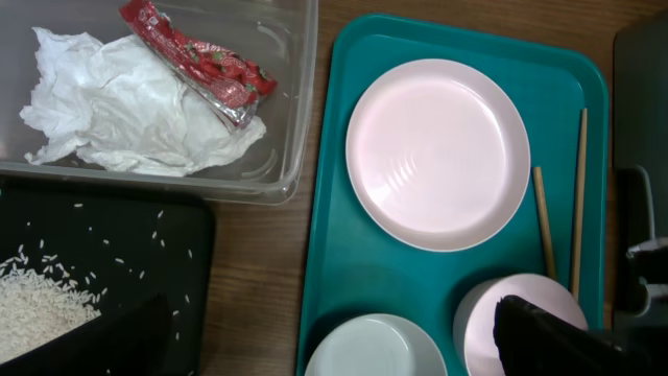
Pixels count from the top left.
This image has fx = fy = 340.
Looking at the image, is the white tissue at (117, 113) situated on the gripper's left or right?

Left, that's it.

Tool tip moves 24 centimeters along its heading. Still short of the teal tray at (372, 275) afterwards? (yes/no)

no

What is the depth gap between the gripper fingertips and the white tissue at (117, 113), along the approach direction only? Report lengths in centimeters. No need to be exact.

The white tissue at (117, 113) is 21 centimeters ahead.

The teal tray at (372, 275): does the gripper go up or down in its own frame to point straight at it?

Move down.

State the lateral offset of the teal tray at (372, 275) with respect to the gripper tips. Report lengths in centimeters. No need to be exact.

Probably 4 centimeters right.

